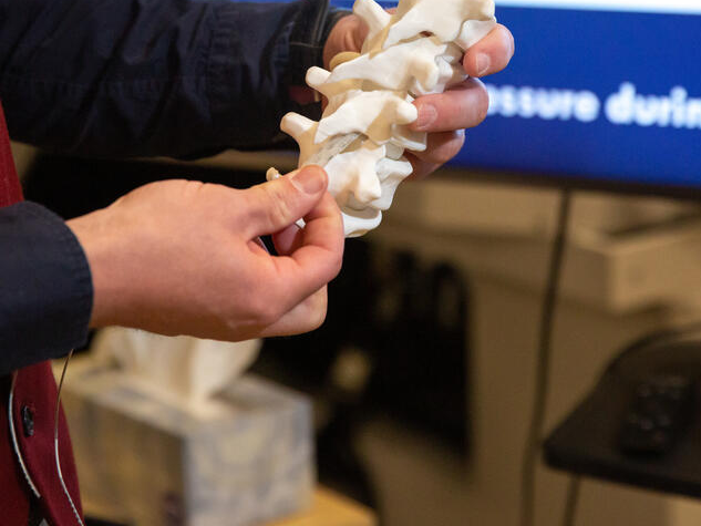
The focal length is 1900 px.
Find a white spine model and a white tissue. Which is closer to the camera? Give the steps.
White spine model: pixel (387, 88), depth ≈ 105.3 cm
White tissue: pixel (178, 364), depth ≈ 164.1 cm
Depths: 105.3 < 164.1
Closer: white spine model
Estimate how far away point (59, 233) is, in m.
0.91
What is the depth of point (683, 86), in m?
1.42
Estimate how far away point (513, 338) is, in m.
1.98
